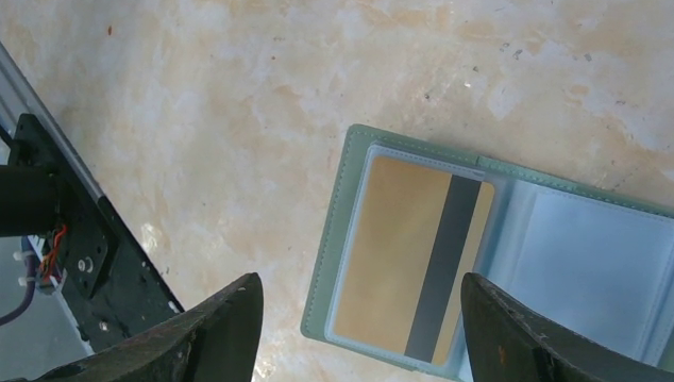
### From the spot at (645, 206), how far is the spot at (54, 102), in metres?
0.492 metres

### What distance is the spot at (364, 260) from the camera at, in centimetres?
20.6 centimetres

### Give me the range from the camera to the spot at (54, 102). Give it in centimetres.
46.1 centimetres

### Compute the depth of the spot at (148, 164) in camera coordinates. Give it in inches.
14.5 inches

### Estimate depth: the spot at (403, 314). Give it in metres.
0.204 metres

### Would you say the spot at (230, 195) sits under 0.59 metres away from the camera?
yes

